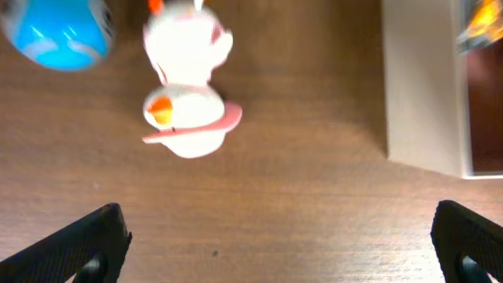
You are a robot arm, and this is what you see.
<question>Check the distance from my fingertips to the blue ball at (55, 16).</question>
<answer>0.183 m.</answer>
<question>Along the gripper's forward direction, how far do the fingertips have left to the pink-and-white toy at (188, 41)?</question>
<answer>0.133 m.</answer>
<question>For the fingers to point straight at the pink-and-white toy at (188, 41), how much horizontal and vertical travel is needed?</question>
<answer>0.061 m left and 0.019 m up.</answer>
